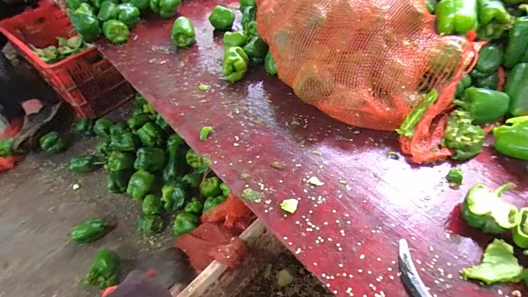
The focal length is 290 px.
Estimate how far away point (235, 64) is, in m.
0.758
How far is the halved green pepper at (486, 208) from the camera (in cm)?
50.3
